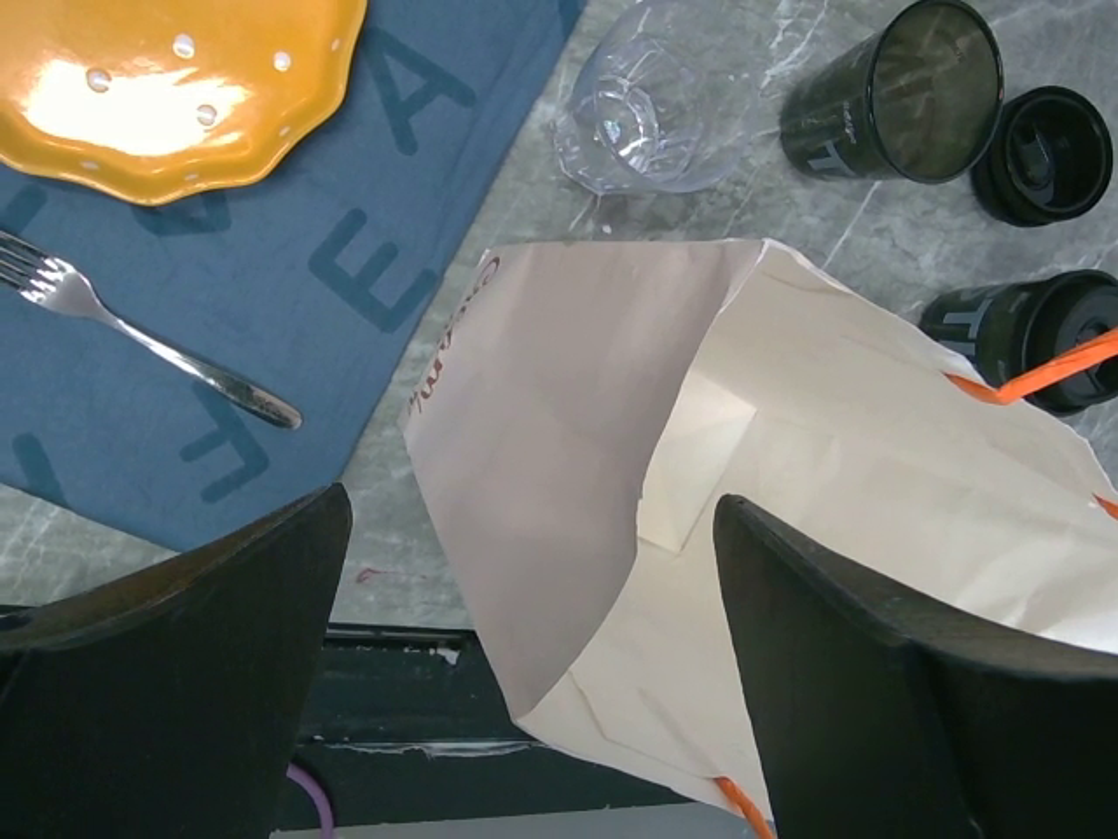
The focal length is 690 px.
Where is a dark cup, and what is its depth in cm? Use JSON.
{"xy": [905, 105], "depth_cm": 40.6}
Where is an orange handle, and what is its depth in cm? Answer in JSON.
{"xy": [1101, 348], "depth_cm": 14.0}
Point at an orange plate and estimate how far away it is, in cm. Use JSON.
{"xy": [142, 100], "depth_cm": 30.9}
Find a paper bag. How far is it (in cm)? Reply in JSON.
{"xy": [612, 385], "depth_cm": 17.6}
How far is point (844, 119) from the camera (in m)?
0.362
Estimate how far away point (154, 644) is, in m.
0.078
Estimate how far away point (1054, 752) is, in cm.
5.1
